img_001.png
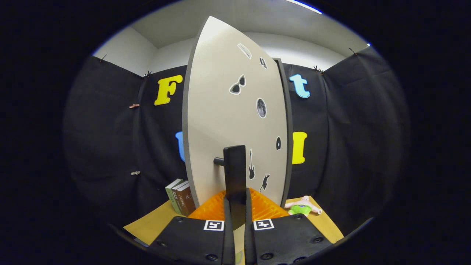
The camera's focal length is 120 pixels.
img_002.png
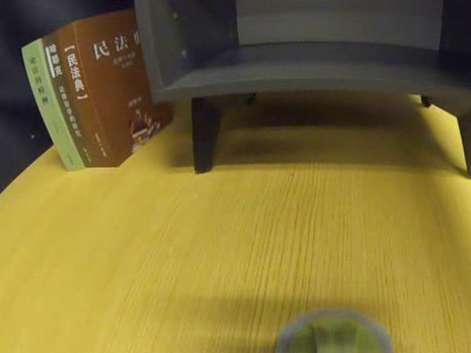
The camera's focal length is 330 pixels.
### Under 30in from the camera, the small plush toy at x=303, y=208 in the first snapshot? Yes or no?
yes

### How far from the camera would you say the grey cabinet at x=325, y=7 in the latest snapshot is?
19.2in

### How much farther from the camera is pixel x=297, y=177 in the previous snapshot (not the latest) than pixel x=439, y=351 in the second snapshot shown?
28.7in

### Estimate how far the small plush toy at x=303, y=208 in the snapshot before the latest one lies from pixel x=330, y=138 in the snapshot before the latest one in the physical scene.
26.8in

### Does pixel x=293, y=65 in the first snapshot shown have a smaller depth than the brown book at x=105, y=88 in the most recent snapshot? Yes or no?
no

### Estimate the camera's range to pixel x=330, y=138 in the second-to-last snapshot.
31.5in

